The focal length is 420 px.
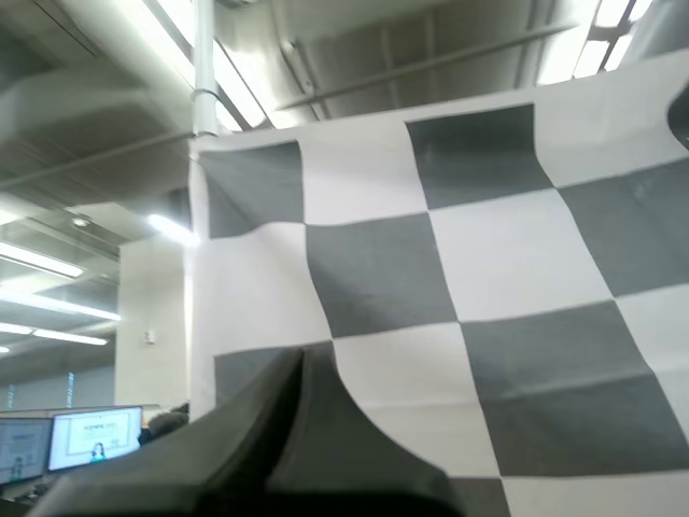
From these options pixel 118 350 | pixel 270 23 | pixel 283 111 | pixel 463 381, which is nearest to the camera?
pixel 463 381

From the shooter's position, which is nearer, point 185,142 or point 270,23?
point 270,23

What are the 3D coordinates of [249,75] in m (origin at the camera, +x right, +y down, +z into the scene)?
(-0.479, -0.848, 1.942)

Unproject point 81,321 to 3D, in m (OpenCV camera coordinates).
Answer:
(-3.304, 0.778, 5.061)

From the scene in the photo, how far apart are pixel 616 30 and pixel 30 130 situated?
9.328 feet

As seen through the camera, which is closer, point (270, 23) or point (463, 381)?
point (463, 381)

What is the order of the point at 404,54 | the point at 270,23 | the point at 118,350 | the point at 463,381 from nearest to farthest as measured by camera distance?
the point at 463,381 < the point at 270,23 < the point at 404,54 < the point at 118,350

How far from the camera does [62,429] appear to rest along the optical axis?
100.80 inches

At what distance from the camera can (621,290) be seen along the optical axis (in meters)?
0.404

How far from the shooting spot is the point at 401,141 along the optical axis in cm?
52.9

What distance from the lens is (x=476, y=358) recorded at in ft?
1.382

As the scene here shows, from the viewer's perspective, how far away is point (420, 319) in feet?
1.475

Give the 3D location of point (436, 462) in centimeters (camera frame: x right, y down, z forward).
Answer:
(8.4, 20.5, 41.5)

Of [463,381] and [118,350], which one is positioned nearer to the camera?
[463,381]

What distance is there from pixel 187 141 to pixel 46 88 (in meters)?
0.706

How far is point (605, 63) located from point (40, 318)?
5.908 meters

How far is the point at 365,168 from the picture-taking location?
1.728 ft

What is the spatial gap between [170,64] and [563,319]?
192.9cm

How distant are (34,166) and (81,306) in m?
2.937

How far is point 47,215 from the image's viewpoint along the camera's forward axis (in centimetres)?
349.1

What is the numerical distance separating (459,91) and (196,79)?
1.954 m

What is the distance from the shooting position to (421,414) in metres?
0.430

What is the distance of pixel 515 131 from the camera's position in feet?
1.665
